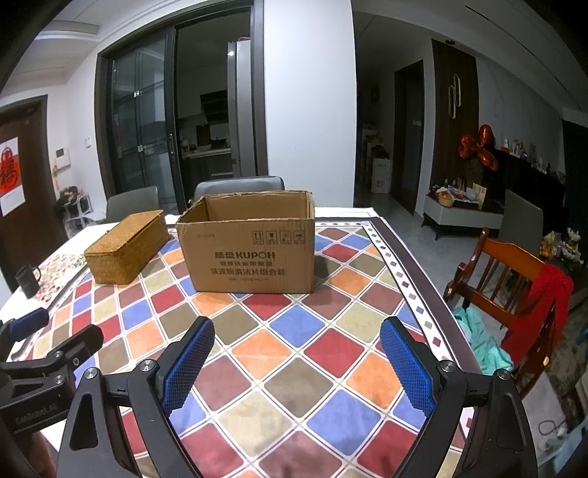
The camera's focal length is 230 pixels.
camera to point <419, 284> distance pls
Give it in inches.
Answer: 16.3 inches.
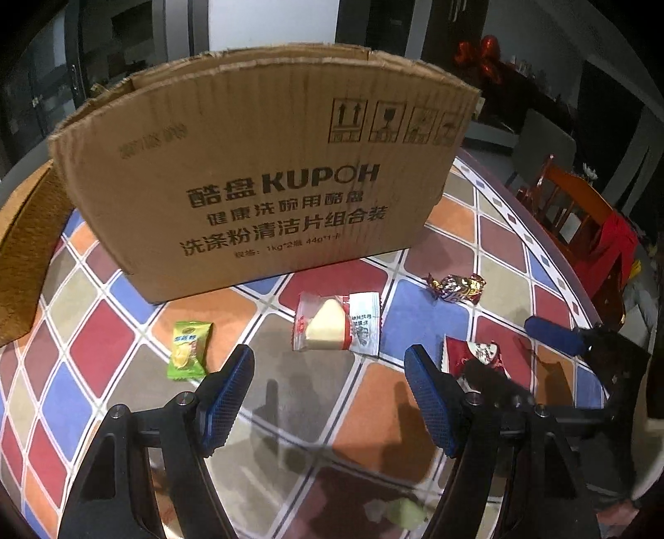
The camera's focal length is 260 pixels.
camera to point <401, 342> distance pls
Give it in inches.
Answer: 6.7 inches.
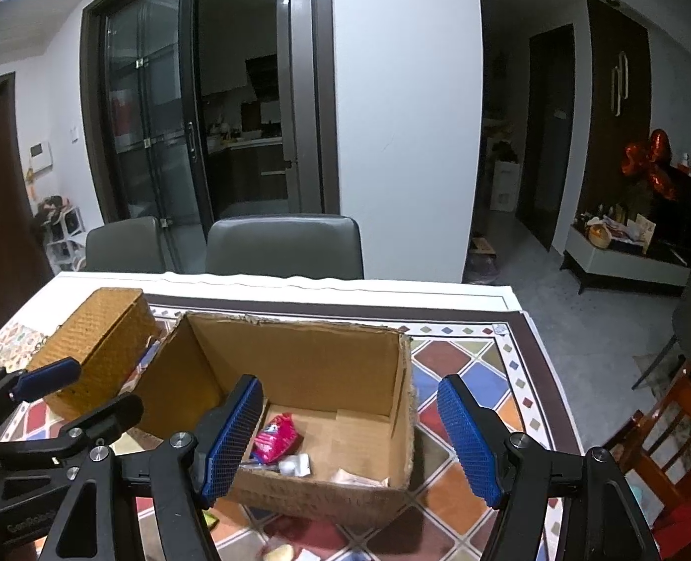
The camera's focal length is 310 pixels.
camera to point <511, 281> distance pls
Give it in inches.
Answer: 74.6 inches.
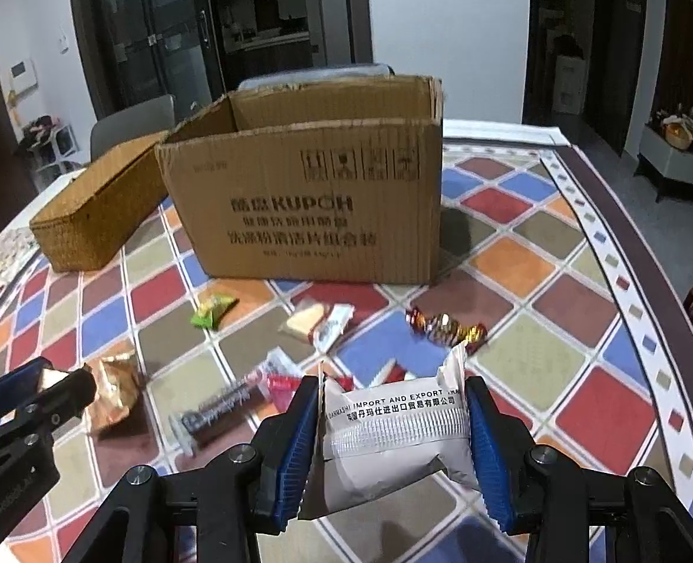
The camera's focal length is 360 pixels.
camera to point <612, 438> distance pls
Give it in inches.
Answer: 7.0 inches.
